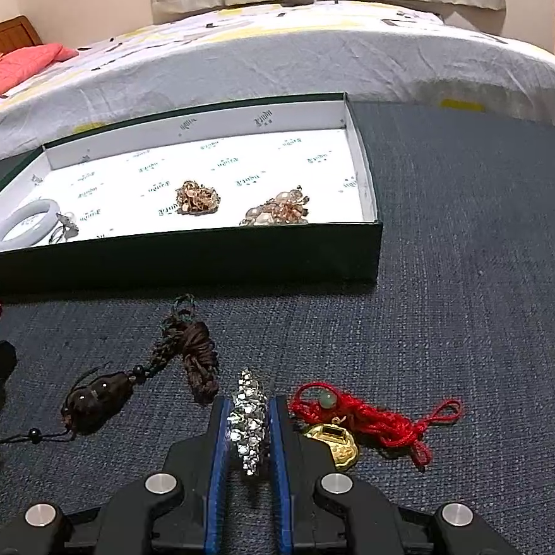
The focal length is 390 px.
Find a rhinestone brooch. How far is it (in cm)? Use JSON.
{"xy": [249, 429], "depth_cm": 12.1}
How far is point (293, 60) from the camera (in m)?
0.442
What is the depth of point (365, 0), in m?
1.252
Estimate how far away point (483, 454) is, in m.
0.117
